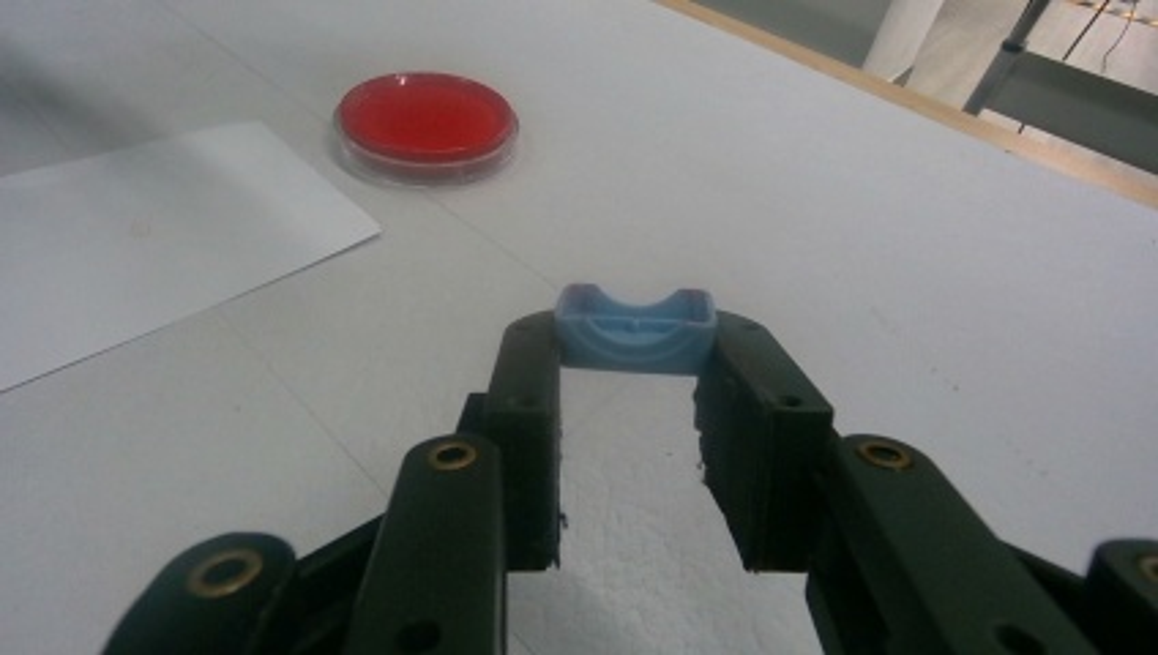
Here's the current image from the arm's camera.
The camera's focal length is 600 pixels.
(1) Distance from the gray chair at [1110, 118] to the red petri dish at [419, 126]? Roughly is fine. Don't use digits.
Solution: One thousand seven hundred twenty-eight millimetres.
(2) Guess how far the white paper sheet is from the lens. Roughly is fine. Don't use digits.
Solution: One hundred ninety-seven millimetres.
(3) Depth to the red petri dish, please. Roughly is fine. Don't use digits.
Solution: Two hundred fifty-six millimetres.
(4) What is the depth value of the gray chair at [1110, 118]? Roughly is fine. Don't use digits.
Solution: One thousand three hundred forty-seven millimetres.
